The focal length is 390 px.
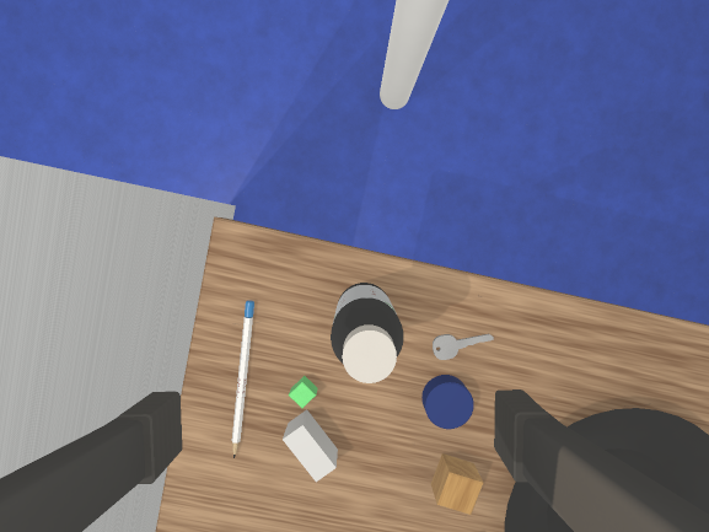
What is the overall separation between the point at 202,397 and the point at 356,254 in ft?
0.621

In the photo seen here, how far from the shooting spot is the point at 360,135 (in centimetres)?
120.3

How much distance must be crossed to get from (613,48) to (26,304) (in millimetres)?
1540

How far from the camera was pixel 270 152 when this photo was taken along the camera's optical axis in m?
1.208

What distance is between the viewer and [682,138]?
3.941 feet

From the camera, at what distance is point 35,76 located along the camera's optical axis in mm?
1191

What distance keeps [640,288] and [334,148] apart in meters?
1.070

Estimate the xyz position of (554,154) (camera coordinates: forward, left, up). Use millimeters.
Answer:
(1206, -620, 347)

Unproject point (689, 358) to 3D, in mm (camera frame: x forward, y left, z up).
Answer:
(354, -308, -84)

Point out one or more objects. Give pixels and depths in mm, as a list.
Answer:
- key [454, 345]: 350 mm
- plate [645, 450]: 356 mm
- block [311, 445]: 331 mm
- cube [302, 392]: 340 mm
- pencil [242, 374]: 349 mm
- cylinder [447, 402]: 336 mm

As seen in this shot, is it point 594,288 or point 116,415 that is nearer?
point 116,415

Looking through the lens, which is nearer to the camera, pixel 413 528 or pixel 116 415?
pixel 413 528

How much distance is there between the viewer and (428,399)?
0.336 metres

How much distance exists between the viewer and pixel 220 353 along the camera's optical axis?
354 mm

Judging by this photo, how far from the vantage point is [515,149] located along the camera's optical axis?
3.955ft

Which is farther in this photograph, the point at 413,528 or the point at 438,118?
the point at 438,118

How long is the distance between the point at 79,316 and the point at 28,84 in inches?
39.88

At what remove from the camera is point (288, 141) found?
3.955 feet
